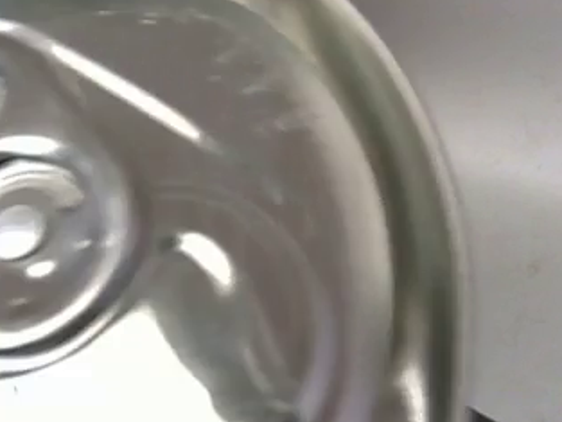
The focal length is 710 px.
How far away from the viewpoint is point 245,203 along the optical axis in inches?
3.67

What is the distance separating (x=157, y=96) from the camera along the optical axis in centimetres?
9.9

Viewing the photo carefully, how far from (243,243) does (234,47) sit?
2.9cm

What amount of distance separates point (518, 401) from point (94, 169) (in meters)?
0.123

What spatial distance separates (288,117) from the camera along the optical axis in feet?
0.321

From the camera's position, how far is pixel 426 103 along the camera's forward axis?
0.200 meters

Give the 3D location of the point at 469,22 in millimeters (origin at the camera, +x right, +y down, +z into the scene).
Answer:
(52, -52, 206)

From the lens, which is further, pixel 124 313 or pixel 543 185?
pixel 543 185

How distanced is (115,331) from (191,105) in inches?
1.31

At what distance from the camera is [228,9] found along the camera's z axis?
0.340ft

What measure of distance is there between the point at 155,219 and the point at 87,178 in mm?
11

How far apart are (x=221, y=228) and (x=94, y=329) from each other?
21 millimetres

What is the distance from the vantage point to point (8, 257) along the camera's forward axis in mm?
89

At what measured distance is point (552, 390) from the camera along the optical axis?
170mm

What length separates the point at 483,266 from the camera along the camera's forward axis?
18.3 cm

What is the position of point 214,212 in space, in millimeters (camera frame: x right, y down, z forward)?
(-9, 0, 92)

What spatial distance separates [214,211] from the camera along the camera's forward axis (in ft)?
0.303

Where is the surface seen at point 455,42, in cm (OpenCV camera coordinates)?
(4.8, -4.7, 20.5)

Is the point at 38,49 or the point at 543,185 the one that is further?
the point at 543,185
